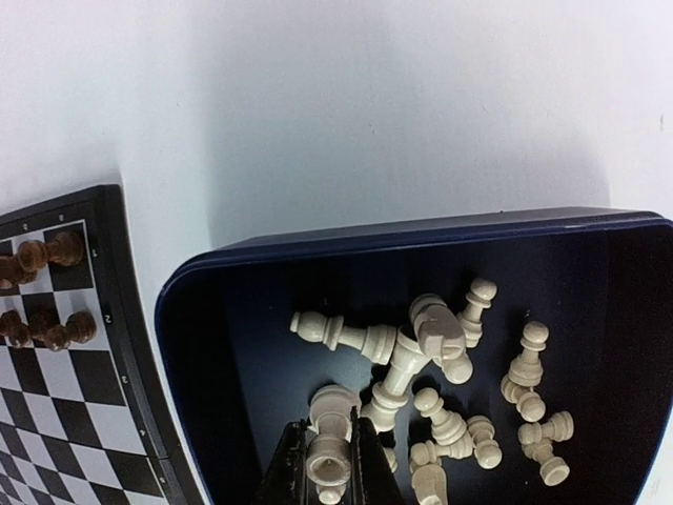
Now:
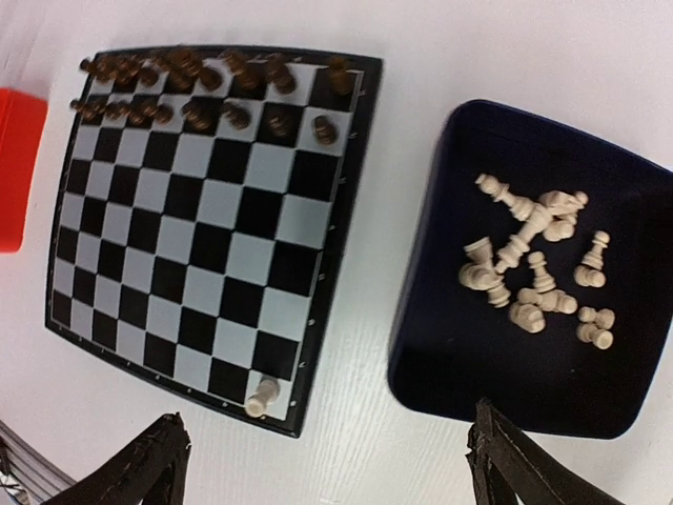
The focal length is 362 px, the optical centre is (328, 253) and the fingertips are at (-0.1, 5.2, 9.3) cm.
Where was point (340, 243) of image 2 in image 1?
[160, 447]
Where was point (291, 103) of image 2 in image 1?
[42, 291]
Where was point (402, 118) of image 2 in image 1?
[164, 253]
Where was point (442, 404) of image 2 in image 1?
out of view
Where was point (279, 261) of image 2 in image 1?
[120, 468]
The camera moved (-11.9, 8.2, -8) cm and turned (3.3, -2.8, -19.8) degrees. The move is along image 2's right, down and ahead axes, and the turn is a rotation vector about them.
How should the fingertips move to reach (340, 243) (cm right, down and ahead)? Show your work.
Same point in image 1: (160, 447)
Lens distortion: too large to triangulate
Estimated depth ≈ 23.7 cm
Right of the camera = (x - centre x) * depth / focal length = (340 - 328) * 23.7 / 362 = 0.8 cm
Down from the camera = (y - centre y) * depth / focal length = (243 - 253) * 23.7 / 362 = -0.7 cm
Offset = (right, down, depth) - fingertips = (0.8, -0.7, 23.7) - (-0.1, 5.2, 9.3) = (0.9, -5.9, 14.4) cm
Is that point where the fingertips would close? no
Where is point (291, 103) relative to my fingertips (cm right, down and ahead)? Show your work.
Same point in image 1: (42, 291)
Lens distortion: too large to triangulate
Estimated depth ≈ 23.8 cm
Right of the camera ≈ -2.6 cm
Down from the camera ≈ -10.5 cm
Offset = (right, down, depth) - fingertips = (-2.6, -10.5, 23.8) - (-0.1, 5.2, 9.3) = (-2.5, -15.7, 14.5) cm
Is that point where the fingertips would close? no
